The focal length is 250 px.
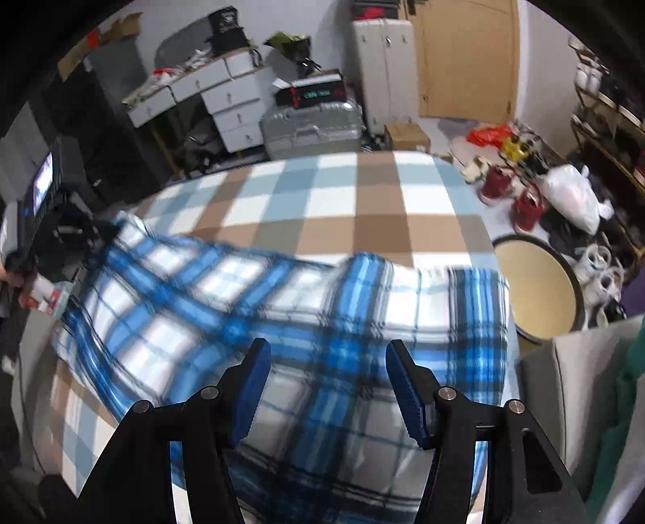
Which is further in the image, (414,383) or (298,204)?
(298,204)

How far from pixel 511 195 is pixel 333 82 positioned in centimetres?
85.4

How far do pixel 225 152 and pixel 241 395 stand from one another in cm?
161.3

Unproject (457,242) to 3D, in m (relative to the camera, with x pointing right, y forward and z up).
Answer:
(0.138, 0.237, 0.034)

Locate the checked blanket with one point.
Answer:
(336, 342)

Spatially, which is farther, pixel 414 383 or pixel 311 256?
pixel 311 256

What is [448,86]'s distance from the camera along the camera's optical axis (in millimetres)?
1132

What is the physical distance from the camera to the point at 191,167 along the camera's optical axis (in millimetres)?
1368

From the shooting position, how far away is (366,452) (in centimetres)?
12.3

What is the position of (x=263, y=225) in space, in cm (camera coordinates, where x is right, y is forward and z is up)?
(-8.2, 30.3, 6.2)

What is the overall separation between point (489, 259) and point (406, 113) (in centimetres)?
108.6

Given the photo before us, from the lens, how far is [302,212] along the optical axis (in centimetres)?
30.4

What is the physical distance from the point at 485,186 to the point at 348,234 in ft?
2.833

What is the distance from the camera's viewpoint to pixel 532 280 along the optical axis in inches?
14.42

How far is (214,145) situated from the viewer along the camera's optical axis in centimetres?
127.1

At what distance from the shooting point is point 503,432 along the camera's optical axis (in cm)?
4.7

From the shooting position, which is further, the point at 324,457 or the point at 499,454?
the point at 324,457

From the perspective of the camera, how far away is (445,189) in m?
0.289
